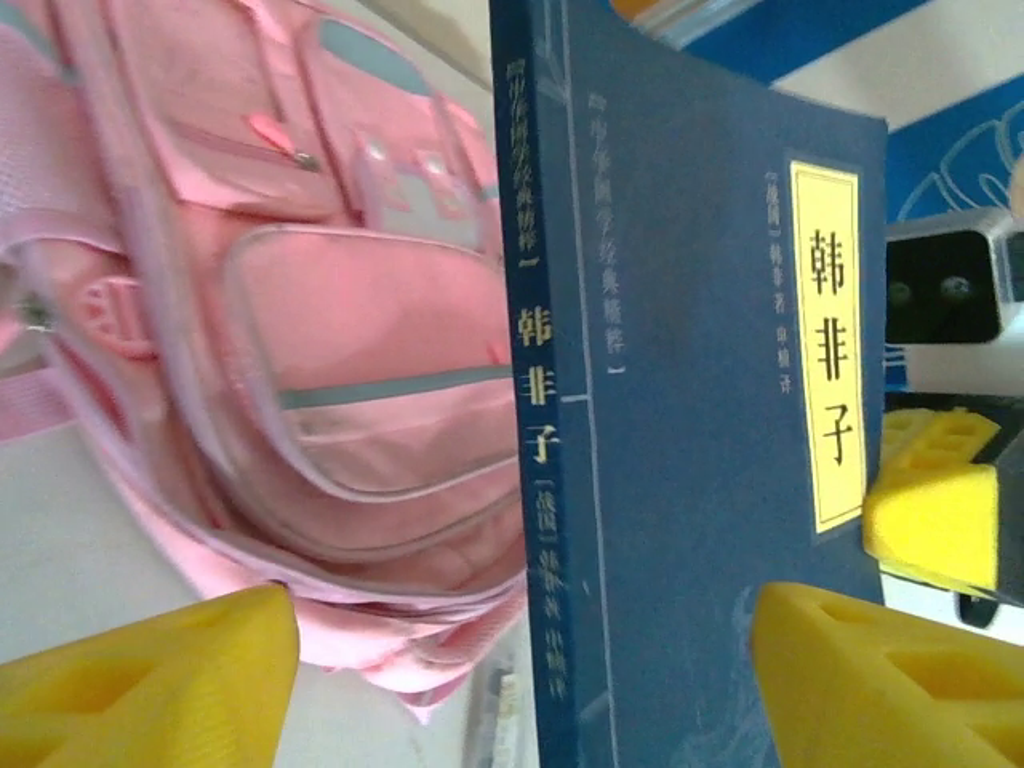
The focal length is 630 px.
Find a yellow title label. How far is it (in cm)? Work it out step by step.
Location: (826, 216)
Edge pixels: (824, 168), (833, 527)
Size in pixels = sqrt((833 - 824)**2 + (527 - 168)**2) = 359 px
Physical size ~ 9.1 cm
Depth = focal length * physical size / size in pixels = 630 * 9.1 / 359 = 16.0 cm
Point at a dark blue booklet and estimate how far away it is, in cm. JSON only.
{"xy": [695, 212], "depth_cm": 12.5}
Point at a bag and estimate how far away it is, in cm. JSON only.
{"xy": [250, 236], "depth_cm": 29.0}
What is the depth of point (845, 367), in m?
0.164
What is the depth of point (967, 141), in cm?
63.0
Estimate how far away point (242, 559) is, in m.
0.249
